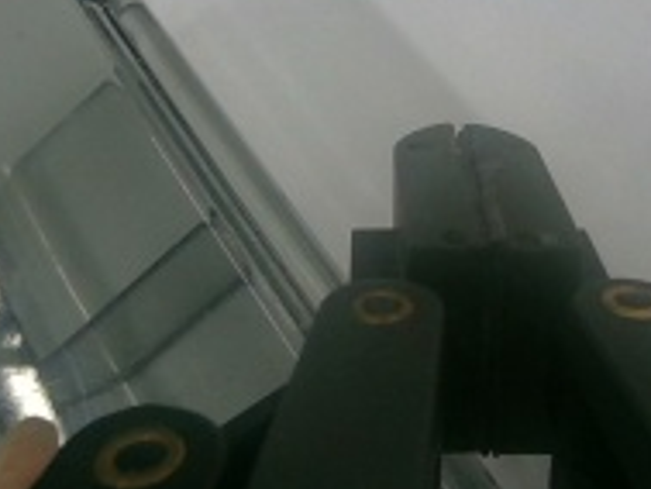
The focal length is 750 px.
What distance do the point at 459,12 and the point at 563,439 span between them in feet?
0.320

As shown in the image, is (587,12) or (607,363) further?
(587,12)

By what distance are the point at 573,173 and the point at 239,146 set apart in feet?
0.224

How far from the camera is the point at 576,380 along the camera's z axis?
7.0cm

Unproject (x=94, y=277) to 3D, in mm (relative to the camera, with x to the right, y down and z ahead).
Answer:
(-49, 7, 167)

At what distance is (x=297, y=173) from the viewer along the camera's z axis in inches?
6.08

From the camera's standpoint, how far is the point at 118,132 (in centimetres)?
17.3

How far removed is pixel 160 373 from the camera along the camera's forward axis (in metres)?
0.157

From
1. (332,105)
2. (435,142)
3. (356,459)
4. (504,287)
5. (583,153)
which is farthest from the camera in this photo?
(332,105)

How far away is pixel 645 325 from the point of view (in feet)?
0.229

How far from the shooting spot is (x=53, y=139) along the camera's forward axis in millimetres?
179

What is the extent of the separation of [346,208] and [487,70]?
39mm

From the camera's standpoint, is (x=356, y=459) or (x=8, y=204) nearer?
(x=356, y=459)

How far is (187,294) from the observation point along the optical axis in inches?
6.23

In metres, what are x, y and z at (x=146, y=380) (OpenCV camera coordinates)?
(-0.036, 0.027, 0.158)

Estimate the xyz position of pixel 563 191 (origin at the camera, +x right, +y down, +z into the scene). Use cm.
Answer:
(4.4, -1.0, 13.3)

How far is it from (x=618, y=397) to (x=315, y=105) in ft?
0.348

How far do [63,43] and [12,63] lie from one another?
0.011m

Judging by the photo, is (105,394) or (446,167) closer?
(446,167)

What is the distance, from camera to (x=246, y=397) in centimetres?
14.8

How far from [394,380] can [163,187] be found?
0.364 ft

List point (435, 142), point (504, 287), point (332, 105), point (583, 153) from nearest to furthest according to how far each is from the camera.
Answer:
point (504, 287)
point (435, 142)
point (583, 153)
point (332, 105)

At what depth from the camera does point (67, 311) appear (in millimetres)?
168
